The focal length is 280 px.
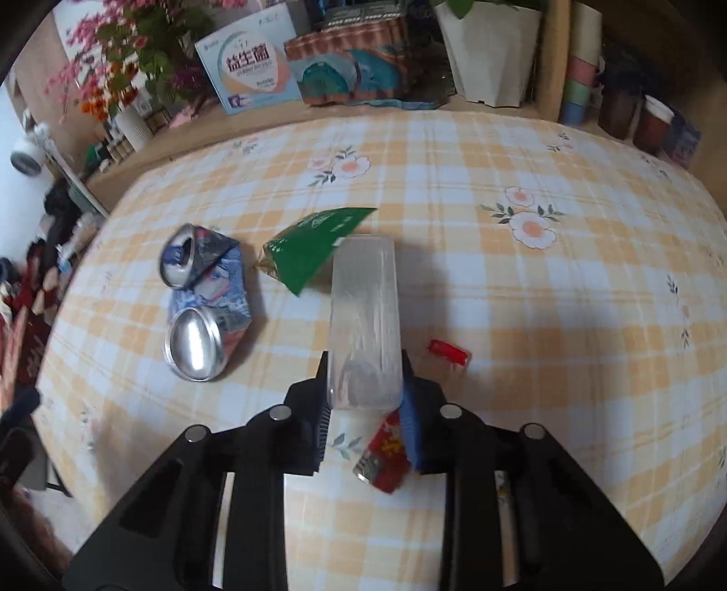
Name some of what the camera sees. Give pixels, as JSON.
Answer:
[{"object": "clear plastic box", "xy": [365, 313]}]

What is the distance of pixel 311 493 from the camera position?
0.392ft

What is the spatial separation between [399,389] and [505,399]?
74 mm

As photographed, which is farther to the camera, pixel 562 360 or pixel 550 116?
pixel 550 116

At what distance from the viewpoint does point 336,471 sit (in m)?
0.125

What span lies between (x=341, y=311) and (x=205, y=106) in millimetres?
974

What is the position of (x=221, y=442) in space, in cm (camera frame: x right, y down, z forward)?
(-4.3, 4.6, 6.8)

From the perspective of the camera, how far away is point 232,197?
0.879ft

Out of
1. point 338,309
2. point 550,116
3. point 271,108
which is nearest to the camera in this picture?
point 338,309

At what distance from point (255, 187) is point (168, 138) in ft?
2.471

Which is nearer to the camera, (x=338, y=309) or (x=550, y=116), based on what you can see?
(x=338, y=309)

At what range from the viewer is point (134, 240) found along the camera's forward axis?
0.282 metres

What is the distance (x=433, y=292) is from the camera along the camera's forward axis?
170 millimetres

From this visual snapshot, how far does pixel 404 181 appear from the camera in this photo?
0.751ft

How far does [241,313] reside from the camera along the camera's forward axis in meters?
0.168

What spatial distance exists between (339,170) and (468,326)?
19.0cm

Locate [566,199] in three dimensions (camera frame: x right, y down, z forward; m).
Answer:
(0.181, -0.082, 0.193)

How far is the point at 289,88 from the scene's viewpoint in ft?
1.528
